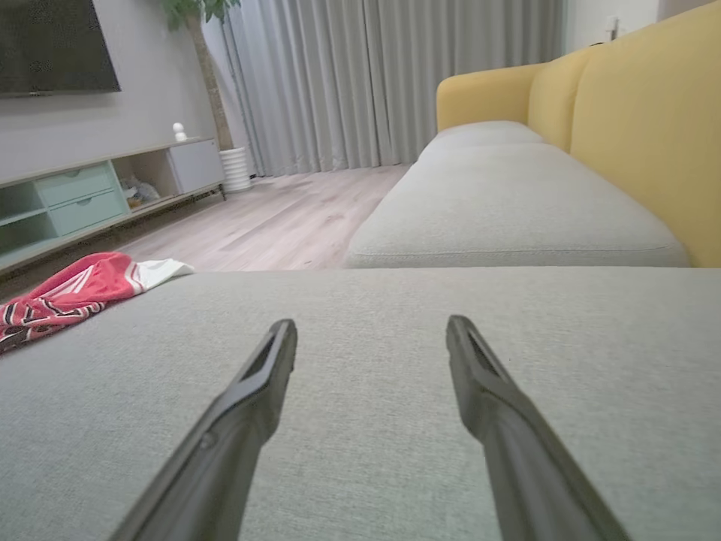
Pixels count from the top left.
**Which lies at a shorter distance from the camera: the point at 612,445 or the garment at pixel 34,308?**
The point at 612,445 is closest.

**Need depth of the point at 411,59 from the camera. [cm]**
It's 342.9 cm away.

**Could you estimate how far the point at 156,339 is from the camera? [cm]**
Its depth is about 37.0 cm.

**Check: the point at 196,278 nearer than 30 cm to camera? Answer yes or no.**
No

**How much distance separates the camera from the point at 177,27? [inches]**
I'd estimate 122.9 in.

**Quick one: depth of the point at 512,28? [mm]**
Depth: 3149 mm.

